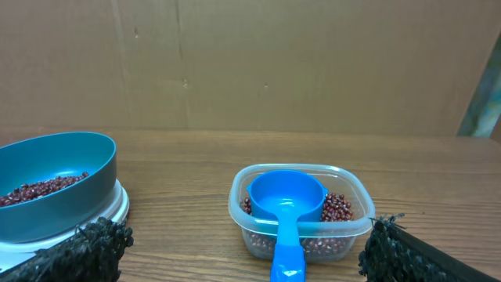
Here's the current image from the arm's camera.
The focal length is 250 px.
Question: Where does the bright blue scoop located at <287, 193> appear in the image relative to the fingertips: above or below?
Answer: The bright blue scoop located at <287, 193> appears above the fingertips in the image.

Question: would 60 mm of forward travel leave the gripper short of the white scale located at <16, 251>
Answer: yes

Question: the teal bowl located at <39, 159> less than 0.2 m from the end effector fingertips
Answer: no

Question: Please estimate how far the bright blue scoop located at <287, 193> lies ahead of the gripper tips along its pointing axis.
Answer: Roughly 20.8 cm.

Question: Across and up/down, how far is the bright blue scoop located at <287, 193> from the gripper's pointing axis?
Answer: Go 5.1 cm to the right and 13.5 cm down.

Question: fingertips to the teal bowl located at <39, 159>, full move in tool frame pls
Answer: The hand-frame displacement from the fingertips to the teal bowl located at <39, 159> is 30.1 cm to the left, 10.4 cm down and 24.2 cm forward.

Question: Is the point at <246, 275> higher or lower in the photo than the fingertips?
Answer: In the photo, the point at <246, 275> appears lower than the fingertips.

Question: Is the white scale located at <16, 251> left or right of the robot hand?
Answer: Left, that's it.

